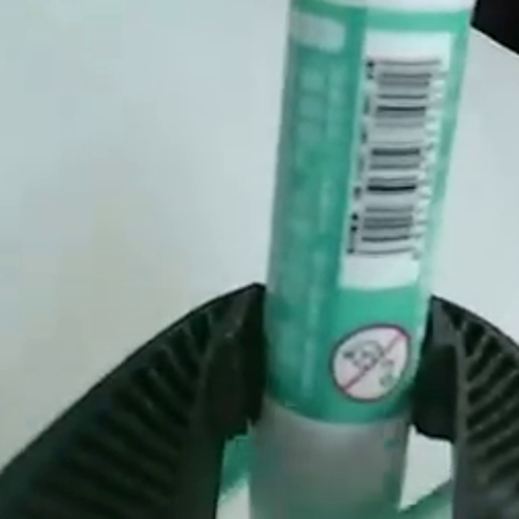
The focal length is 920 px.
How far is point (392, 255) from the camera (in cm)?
11.7
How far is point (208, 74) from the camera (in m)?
0.391
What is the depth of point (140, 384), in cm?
10.8
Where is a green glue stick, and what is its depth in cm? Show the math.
Location: (382, 95)
Edges: (273, 205), (437, 224)
Apparent size = √((437 - 273)² + (224 - 205)²) = 165 px
Real size ≈ 2.1 cm
Distance = focal length · real size / apparent size = 920 · 2.1 / 165 = 11.7 cm
